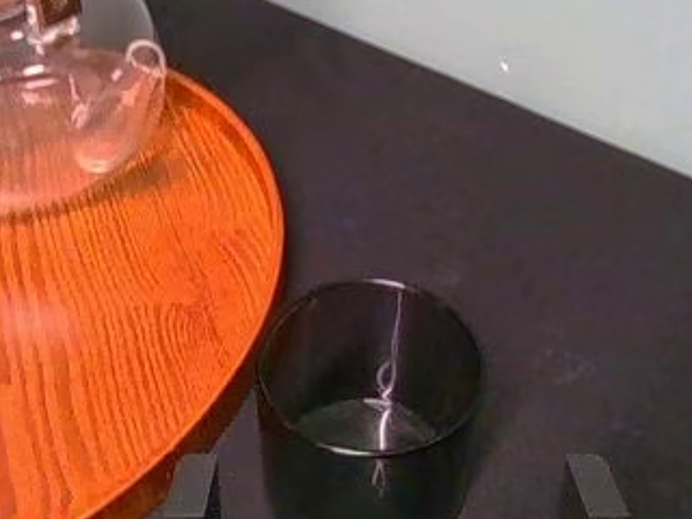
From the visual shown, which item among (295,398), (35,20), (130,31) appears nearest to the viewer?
(295,398)

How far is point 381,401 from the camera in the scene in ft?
0.988

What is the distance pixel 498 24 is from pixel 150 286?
23.4 centimetres

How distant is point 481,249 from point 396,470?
16.1 cm

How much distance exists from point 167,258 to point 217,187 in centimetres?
5.1

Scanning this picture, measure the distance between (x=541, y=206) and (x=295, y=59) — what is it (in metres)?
0.179

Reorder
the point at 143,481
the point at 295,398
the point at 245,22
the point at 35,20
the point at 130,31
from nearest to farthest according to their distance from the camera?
the point at 143,481, the point at 295,398, the point at 35,20, the point at 130,31, the point at 245,22

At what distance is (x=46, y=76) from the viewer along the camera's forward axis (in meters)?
0.332

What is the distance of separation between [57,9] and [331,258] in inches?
5.72

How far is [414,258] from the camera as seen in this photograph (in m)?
0.361

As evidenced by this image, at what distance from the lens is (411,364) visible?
0.285 metres

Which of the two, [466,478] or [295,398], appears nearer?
[466,478]

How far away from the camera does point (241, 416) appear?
29.9 centimetres

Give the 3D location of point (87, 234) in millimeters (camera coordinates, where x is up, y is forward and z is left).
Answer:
(11, 364, 110)

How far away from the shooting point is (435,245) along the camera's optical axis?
368 mm

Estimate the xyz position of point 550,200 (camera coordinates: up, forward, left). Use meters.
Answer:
(0.028, 0.394, -0.095)

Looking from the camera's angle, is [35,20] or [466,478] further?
[35,20]

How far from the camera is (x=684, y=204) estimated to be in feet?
1.296

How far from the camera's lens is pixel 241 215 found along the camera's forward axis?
0.373 m

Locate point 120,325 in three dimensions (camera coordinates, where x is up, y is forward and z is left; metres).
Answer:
(-0.025, 0.325, 0.085)

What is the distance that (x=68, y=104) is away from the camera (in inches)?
13.26

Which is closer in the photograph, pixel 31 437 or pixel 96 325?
pixel 31 437

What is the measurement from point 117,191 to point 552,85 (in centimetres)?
22.8
